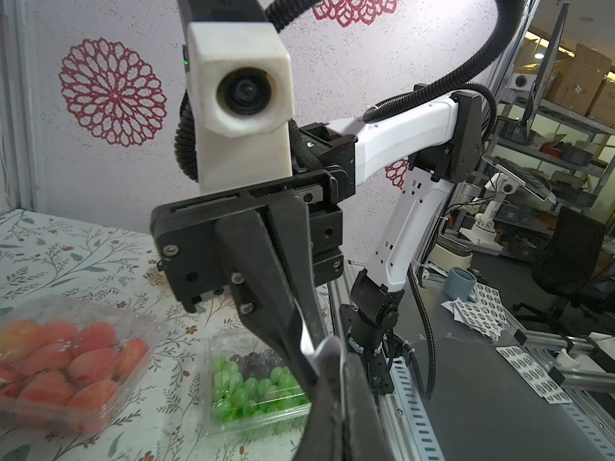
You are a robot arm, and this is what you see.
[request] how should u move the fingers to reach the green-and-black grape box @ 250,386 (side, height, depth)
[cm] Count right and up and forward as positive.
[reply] (-12.5, -25.9, 15.9)
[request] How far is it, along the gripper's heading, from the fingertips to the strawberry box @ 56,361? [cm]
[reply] 13.7
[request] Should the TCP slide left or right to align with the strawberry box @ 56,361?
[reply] left
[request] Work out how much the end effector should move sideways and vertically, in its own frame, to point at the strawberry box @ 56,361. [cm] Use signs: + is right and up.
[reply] (-32.0, -18.5)
